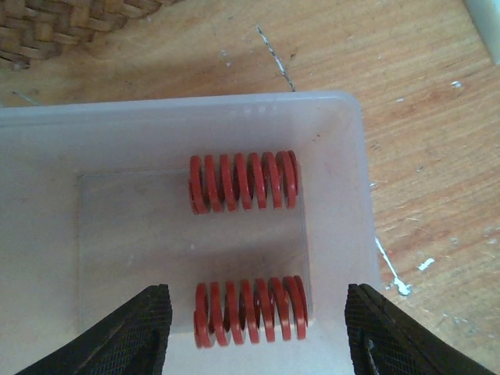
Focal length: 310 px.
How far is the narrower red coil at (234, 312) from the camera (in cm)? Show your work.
True span ≈ 5.0 cm
Edge pixels: (194, 316), (306, 307)
Span in the image = √((306 - 194)² + (316 - 307)²) = 112 px
Depth = focal length × true span / span in the image = 310 × 5.0 / 112 = 13.8 cm
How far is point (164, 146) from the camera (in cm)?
14.0
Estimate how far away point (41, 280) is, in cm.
16.4
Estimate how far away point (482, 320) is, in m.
0.168
